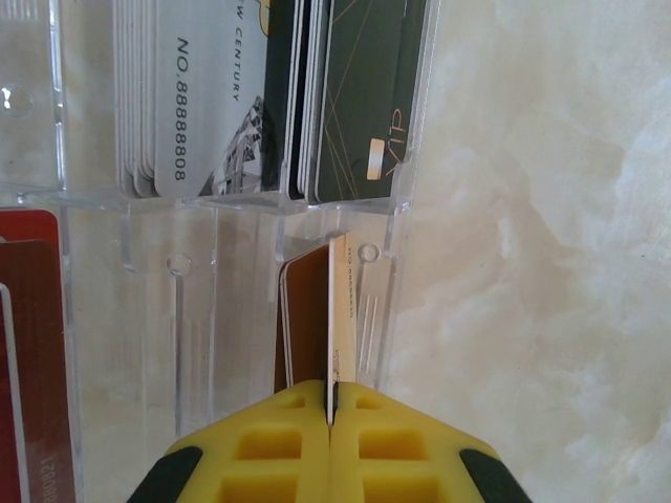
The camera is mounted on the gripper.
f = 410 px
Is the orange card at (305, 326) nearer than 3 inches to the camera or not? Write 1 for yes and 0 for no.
0
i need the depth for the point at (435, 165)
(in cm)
About 14 centimeters.
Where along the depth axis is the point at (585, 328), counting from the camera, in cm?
About 14 centimeters.
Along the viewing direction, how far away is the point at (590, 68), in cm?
About 12 centimeters.
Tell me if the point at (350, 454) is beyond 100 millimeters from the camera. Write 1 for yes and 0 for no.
0
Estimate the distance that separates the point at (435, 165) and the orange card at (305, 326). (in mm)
About 76 millimeters.
